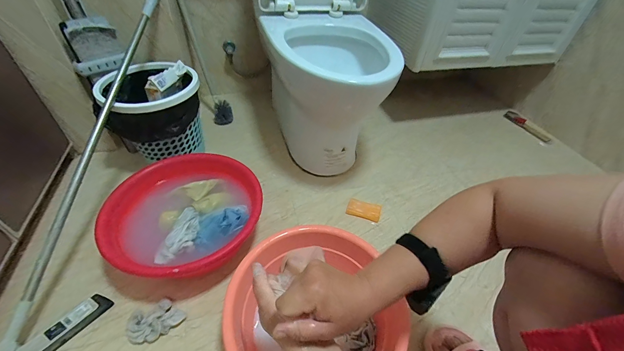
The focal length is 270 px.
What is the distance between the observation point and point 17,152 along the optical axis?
2.497 feet

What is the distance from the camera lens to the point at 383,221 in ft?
2.648

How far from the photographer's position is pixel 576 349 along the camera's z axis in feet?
0.659

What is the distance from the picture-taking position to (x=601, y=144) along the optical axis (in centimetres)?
105.0

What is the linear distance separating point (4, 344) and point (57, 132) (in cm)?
58.0

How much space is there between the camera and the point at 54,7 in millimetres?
693

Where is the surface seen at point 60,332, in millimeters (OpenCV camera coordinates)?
(-506, 315, 550)

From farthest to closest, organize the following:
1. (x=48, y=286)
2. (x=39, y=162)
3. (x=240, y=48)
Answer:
(x=240, y=48) > (x=39, y=162) > (x=48, y=286)

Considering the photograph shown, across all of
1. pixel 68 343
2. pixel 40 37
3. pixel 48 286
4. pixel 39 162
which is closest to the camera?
pixel 68 343

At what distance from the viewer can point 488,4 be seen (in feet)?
2.782

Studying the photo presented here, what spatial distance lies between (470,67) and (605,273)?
0.954 m

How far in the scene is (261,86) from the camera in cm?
123.7

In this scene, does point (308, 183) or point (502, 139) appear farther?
point (502, 139)

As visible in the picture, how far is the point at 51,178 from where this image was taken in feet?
2.716

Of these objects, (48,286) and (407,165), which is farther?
(407,165)

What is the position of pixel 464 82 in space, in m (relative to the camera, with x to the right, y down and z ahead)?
(0.608, -0.369, 1.089)

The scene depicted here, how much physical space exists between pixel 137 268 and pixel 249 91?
0.880 metres

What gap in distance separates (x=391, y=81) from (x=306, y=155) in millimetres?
367

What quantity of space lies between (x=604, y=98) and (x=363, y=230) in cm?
105.2

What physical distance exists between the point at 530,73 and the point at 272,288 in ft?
4.346

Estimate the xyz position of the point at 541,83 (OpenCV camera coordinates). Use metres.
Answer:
(0.933, -0.371, 1.111)

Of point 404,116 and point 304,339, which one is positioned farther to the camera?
point 404,116

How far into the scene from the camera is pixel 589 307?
241mm
